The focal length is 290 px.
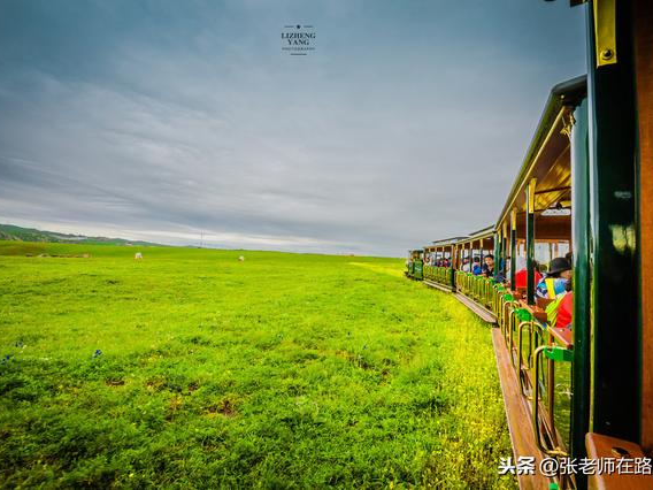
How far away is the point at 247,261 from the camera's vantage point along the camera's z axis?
5717 centimetres

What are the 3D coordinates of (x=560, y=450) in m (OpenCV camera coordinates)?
(1.66, 1.46, 2.14)

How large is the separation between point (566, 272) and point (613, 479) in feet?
17.3

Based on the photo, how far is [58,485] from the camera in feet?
9.83

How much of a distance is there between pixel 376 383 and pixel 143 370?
15.5ft

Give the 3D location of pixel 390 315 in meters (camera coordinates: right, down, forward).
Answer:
(2.44, 2.73, 11.42)

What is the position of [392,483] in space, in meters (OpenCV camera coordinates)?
(0.70, 2.53, 3.14)

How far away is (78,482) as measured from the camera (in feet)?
10.1

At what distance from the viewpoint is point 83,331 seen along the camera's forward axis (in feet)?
28.4

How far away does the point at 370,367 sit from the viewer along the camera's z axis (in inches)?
250

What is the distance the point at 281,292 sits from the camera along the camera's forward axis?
17932 millimetres

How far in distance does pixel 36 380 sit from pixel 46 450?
2.73 metres

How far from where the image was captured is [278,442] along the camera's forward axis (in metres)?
3.83

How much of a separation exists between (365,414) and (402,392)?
1009 mm

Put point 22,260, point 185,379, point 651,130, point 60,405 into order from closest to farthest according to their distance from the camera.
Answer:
point 651,130, point 60,405, point 185,379, point 22,260

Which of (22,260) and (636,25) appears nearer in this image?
(636,25)

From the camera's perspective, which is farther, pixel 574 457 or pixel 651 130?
pixel 574 457

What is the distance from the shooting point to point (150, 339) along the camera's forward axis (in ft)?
26.2

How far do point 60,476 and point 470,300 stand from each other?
41.5 feet

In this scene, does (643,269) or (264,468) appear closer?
(643,269)

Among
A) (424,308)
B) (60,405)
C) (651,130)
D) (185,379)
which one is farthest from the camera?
(424,308)

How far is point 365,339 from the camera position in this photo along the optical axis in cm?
822

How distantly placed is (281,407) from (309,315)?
6.78m
